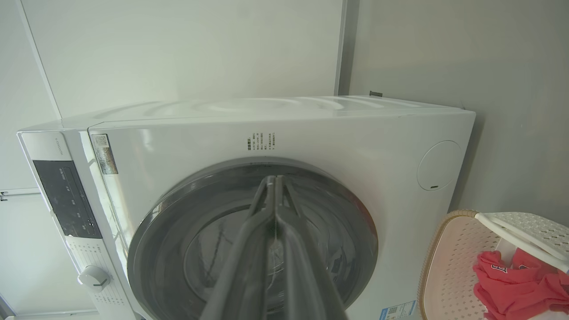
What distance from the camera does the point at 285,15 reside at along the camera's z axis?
0.708m

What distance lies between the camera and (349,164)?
333mm

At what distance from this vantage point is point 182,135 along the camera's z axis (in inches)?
10.81
